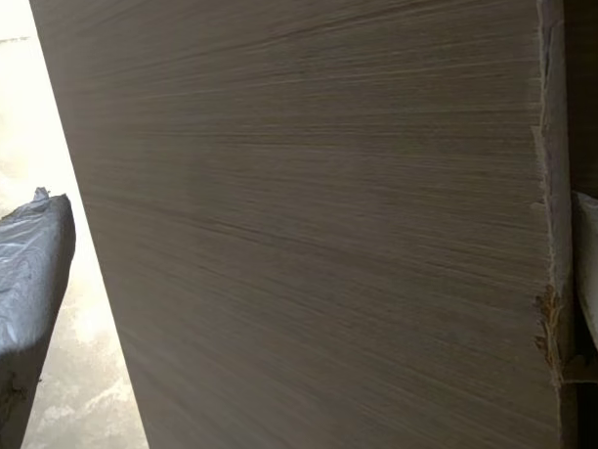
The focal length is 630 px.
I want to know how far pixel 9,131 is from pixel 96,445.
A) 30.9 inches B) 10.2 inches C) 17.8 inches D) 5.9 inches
B
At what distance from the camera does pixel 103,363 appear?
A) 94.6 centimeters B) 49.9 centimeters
B
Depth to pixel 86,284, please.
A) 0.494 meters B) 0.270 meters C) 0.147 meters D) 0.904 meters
A
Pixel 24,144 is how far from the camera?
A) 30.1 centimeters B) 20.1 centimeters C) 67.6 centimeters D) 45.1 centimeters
D
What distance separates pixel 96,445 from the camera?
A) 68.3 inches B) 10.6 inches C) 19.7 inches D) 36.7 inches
C
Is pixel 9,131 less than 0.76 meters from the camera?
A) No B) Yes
B
